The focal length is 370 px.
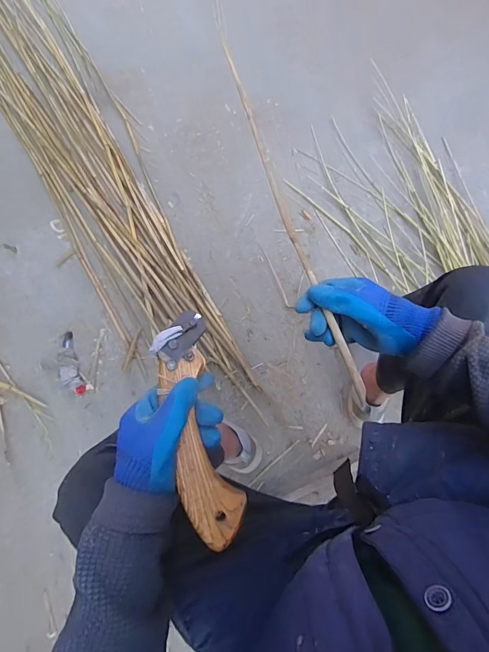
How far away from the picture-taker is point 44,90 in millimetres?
1147

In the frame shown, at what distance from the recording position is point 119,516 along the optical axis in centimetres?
32.4

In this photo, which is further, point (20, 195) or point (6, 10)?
point (6, 10)

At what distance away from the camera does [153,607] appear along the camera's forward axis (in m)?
0.342

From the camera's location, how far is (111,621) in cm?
31.1

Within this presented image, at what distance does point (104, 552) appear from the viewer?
31.7cm

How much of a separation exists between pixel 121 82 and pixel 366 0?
1.005 meters

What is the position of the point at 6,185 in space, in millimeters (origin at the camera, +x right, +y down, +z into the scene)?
(-695, -413, 1088)

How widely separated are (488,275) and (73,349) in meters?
0.897

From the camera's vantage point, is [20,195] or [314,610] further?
[20,195]

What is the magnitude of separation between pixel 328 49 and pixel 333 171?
0.650 m

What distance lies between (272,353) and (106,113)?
89.9cm

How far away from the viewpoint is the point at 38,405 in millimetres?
931

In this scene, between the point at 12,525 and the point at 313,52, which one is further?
the point at 313,52

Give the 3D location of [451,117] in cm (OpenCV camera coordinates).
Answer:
(68.9, -69.6, 117.6)

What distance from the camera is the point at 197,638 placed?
0.433 m

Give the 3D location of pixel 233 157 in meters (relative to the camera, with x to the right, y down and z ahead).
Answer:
(-0.033, -0.510, 1.095)

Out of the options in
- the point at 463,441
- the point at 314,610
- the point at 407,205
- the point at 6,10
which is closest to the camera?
the point at 314,610

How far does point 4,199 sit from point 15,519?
83.7 cm

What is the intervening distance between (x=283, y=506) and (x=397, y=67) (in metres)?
1.486

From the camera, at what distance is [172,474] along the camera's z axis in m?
0.359

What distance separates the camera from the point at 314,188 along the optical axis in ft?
3.412

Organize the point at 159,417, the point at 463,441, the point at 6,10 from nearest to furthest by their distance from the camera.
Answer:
the point at 159,417, the point at 463,441, the point at 6,10
